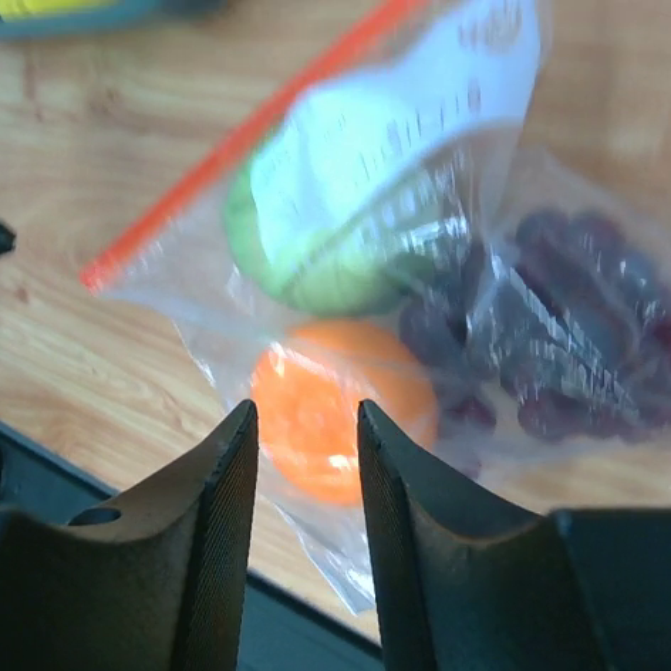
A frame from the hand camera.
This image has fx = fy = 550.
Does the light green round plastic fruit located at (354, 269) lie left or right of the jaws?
Right, I think.
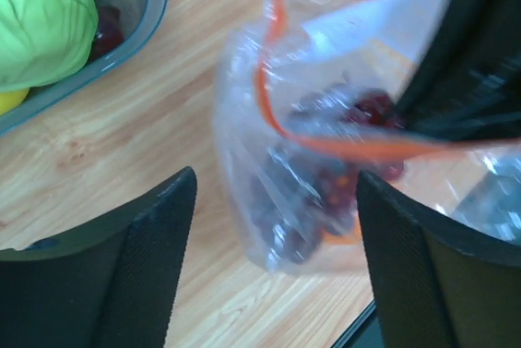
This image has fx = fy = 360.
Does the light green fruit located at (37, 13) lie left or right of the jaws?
Left, I think.
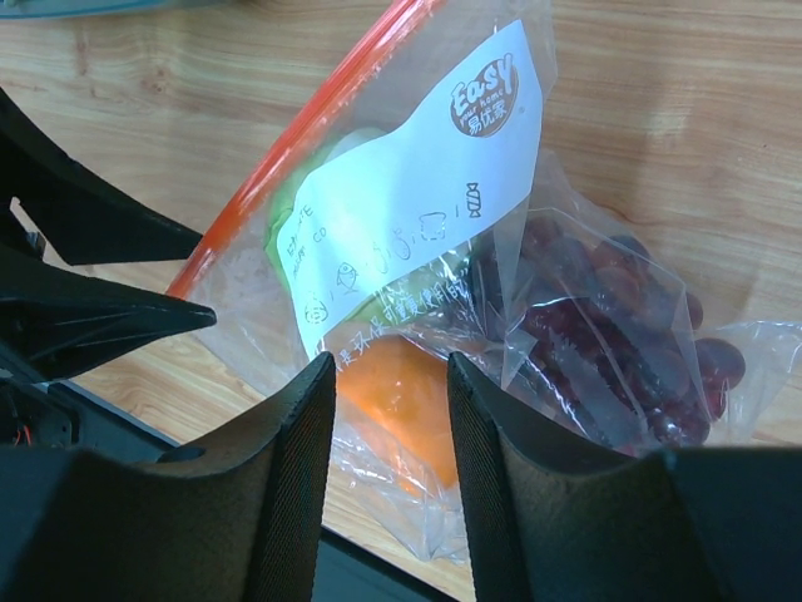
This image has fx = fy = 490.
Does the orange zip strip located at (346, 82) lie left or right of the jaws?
Left, I think.
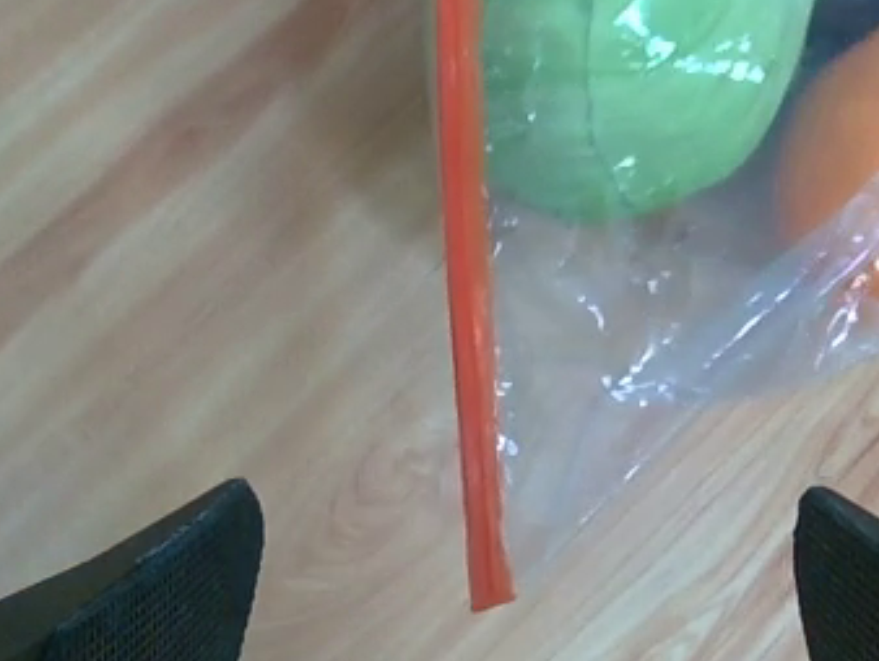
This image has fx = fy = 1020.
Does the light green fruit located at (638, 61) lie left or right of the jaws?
Right, I think.
